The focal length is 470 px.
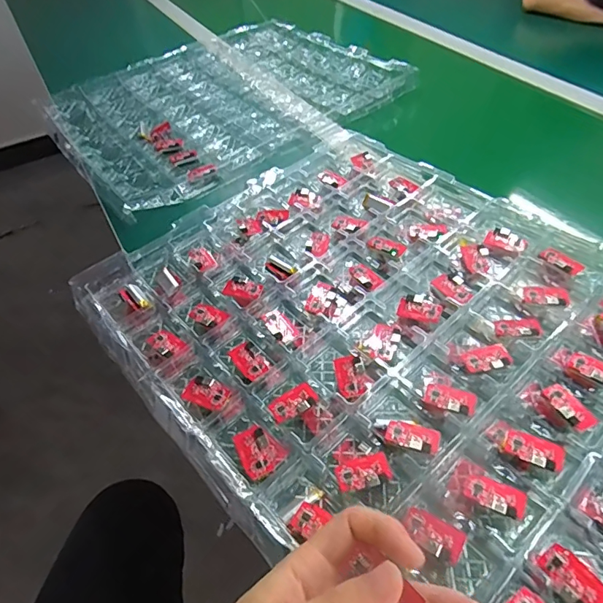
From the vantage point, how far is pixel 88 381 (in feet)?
4.027

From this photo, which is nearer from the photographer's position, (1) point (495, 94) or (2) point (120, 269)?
(2) point (120, 269)

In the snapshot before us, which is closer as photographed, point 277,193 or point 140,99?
point 277,193

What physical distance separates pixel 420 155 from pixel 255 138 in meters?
0.887

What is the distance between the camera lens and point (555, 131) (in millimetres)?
1261

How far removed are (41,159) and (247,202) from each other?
2.055 meters

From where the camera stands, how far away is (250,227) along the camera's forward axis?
478 mm

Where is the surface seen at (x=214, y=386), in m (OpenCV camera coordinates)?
(-0.067, 0.066, 0.365)

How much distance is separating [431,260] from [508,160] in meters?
1.056

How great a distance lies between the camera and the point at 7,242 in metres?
1.806

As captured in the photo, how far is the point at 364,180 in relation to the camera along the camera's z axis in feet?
1.747

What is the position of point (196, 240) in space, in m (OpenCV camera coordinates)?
(-0.109, -0.063, 0.488)

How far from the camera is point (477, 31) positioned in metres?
1.428

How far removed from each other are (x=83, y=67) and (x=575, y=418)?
1.116 m

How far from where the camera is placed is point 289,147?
623mm

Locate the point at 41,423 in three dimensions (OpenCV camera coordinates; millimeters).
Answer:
(-648, 303, 1172)

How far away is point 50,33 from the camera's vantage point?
0.939m

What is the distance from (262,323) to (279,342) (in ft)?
0.082

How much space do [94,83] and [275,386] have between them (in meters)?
0.633

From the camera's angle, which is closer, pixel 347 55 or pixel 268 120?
pixel 268 120

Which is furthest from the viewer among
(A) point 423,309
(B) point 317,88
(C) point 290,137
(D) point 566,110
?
(D) point 566,110

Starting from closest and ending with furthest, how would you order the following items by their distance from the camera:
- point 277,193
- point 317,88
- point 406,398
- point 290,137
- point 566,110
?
point 406,398
point 277,193
point 290,137
point 317,88
point 566,110

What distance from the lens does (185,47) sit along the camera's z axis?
31.64 inches
